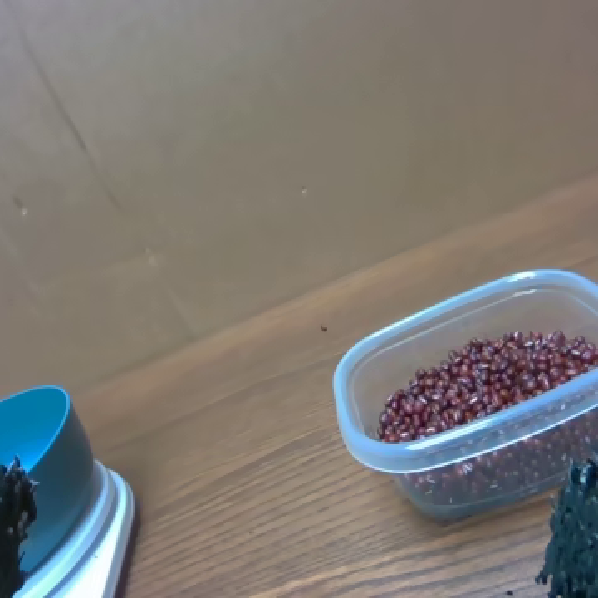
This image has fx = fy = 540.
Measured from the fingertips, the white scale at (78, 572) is 0.321 m away.
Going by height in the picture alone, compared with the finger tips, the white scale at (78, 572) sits lower.
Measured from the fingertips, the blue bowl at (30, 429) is 0.407 m away.
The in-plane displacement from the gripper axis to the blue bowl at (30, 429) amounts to 0.218 m left and 0.206 m down.
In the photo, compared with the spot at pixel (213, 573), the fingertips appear higher.
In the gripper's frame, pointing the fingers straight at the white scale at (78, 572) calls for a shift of 0.142 m left and 0.234 m down.
